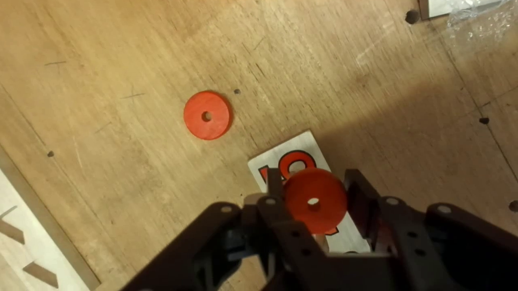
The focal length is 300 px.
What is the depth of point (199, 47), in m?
0.224
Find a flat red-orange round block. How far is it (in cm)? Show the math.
Location: (326, 194)
Opposite edges: (290, 176), (341, 220)
Apparent size = sqrt((341 - 290)^2 + (220 - 176)^2) = 67 px
Real size ≈ 3.6 cm
Distance from the camera = focal length * real size / apparent size = 300 * 3.6 / 67 = 16.1 cm
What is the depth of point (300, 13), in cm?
21.2
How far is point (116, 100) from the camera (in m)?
0.238
